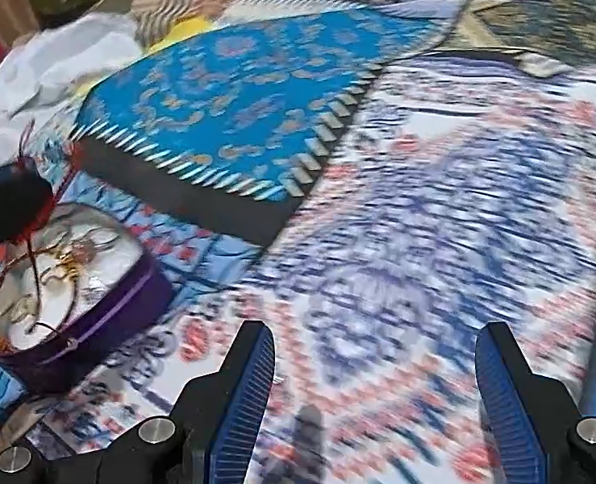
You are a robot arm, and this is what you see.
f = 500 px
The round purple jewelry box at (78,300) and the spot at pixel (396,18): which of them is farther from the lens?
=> spot at pixel (396,18)
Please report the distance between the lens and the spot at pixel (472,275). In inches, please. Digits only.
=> 6.5
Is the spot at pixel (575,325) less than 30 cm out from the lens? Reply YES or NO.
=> YES
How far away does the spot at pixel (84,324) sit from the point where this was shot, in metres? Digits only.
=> 0.206
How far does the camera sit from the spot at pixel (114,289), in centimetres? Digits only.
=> 21.4
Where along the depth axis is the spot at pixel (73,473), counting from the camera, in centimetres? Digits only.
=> 7.6
